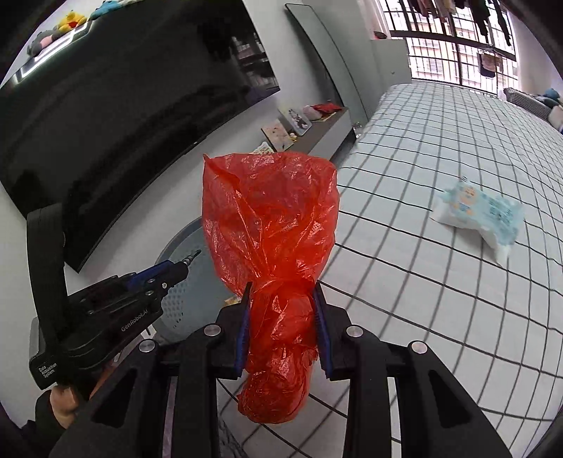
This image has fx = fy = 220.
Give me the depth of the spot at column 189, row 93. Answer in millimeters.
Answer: The spot at column 189, row 93 sits about 720 millimeters away.
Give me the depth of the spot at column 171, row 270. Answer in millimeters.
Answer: The spot at column 171, row 270 sits about 187 millimeters away.
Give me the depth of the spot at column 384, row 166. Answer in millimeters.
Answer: The spot at column 384, row 166 sits about 291 millimeters away.
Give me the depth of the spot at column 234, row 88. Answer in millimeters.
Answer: The spot at column 234, row 88 sits about 885 millimeters away.
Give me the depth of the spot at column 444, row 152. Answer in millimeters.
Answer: The spot at column 444, row 152 sits about 273 millimeters away.
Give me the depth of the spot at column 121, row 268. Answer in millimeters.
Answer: The spot at column 121, row 268 sits about 739 millimeters away.
